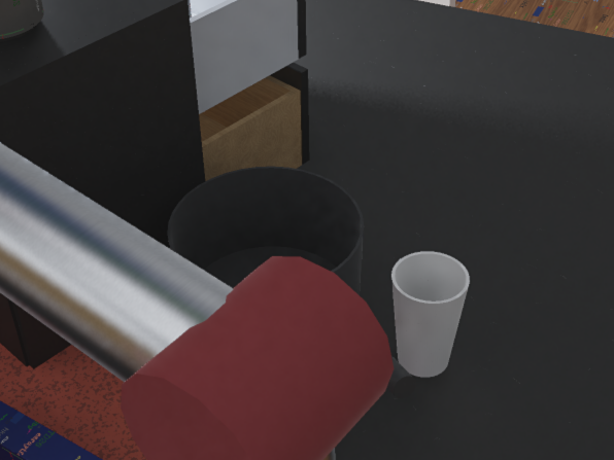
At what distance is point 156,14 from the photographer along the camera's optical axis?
0.924m

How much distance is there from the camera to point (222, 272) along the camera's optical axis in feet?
3.673

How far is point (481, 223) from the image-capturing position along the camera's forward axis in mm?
1188

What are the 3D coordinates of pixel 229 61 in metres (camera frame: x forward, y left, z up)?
(1.067, 0.084, 0.183)

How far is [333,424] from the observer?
0.364 meters

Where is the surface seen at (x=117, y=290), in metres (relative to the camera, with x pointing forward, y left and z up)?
(0.382, 0.073, -0.024)

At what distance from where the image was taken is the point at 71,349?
1.035m

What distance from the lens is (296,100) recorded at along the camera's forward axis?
1.186 metres

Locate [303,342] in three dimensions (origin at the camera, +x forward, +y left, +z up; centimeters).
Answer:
(36.0, 0.1, -4.1)

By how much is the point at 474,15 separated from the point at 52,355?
2.960ft

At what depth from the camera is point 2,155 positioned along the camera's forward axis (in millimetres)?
429

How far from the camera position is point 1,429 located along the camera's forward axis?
896mm

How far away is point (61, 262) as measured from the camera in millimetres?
391

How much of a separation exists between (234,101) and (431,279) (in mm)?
416
